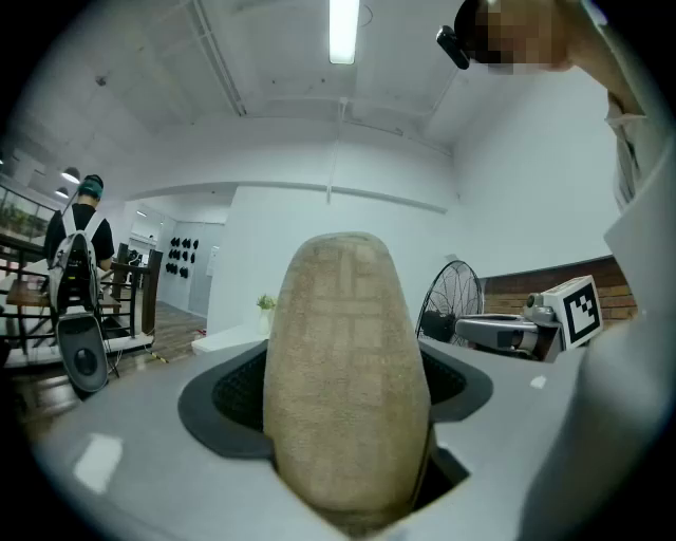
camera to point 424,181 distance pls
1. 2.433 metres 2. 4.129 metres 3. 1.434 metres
3
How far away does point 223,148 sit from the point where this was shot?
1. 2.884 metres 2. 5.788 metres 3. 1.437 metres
3
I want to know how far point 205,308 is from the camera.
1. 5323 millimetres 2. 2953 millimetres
2
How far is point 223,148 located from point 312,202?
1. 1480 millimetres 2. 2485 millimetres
1
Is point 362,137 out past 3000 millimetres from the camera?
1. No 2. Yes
1
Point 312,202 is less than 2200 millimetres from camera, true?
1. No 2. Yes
2
